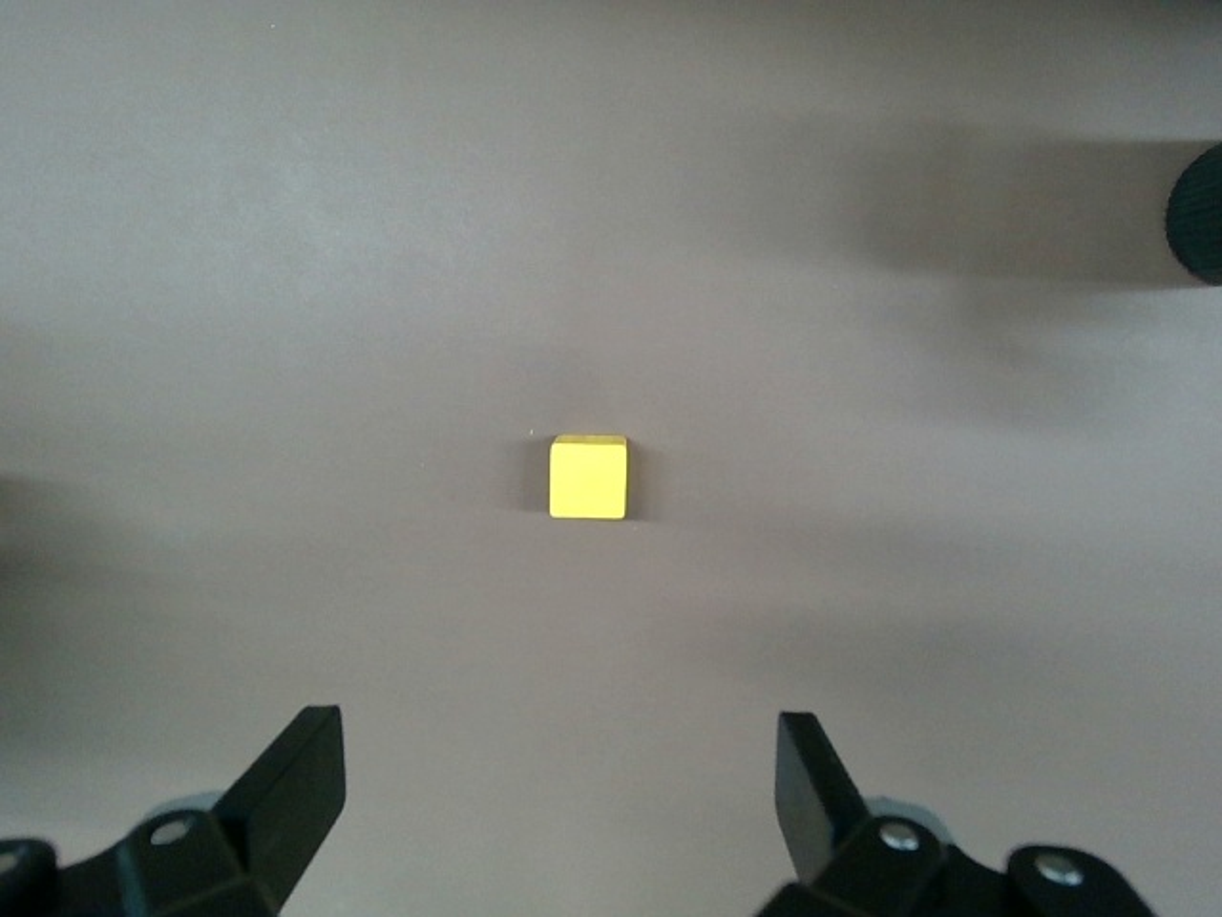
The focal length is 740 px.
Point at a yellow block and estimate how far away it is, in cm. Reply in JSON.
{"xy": [587, 478], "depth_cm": 48.6}
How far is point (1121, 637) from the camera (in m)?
0.548
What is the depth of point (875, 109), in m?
0.492
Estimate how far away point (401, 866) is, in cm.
58.8
